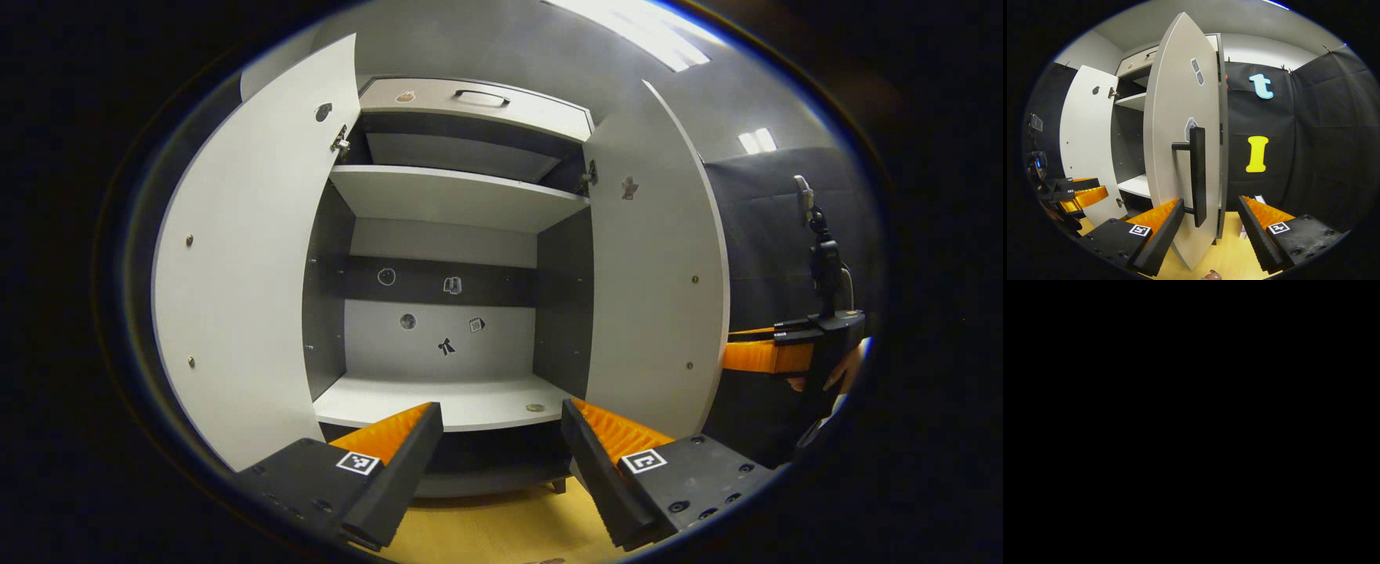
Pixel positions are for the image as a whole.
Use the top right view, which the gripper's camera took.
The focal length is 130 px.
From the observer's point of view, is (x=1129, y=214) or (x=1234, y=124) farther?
(x=1234, y=124)

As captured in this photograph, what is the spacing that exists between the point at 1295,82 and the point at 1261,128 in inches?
25.16

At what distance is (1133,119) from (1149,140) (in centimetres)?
61.7

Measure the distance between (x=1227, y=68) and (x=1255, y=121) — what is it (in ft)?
1.97

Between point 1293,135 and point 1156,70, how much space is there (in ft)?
3.60

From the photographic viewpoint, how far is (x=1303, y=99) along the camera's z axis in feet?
2.18

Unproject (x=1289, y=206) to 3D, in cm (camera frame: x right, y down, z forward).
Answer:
(86.1, 69.9, 72.4)

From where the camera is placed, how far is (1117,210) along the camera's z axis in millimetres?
432

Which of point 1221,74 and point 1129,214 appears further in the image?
point 1129,214

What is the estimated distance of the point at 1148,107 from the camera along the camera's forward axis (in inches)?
4.71

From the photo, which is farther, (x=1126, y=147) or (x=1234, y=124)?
(x=1234, y=124)

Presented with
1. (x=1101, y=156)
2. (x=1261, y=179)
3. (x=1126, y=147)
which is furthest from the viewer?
(x=1261, y=179)

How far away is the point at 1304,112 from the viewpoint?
0.67m

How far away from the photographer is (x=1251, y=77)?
0.87m

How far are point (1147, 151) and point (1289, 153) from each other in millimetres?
1091

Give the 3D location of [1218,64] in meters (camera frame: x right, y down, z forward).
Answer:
(0.068, -0.266, 0.314)

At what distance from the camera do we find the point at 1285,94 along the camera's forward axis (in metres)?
0.79

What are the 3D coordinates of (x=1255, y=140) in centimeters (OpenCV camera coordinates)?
(48.1, -0.1, 88.1)

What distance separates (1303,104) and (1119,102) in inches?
49.36

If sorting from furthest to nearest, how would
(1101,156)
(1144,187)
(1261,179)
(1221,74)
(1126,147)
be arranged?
1. (1261,179)
2. (1126,147)
3. (1144,187)
4. (1101,156)
5. (1221,74)

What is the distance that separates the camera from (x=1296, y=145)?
2.512 ft

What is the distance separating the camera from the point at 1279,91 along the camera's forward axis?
80.4cm

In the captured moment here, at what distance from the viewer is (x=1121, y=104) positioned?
1.669 feet
